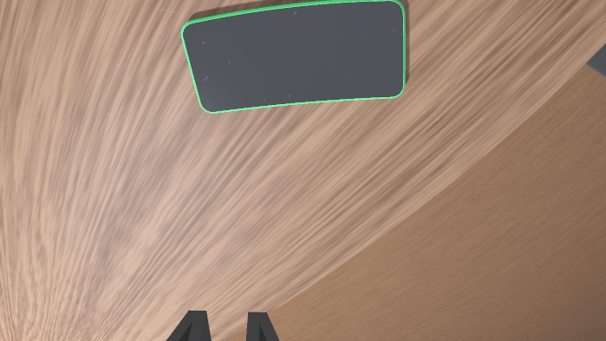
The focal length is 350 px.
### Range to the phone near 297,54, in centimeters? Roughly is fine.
22 centimetres

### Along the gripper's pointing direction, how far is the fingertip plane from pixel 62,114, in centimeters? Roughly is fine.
23 centimetres

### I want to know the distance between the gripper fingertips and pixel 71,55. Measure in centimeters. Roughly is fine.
27 centimetres

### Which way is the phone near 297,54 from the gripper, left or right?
Right

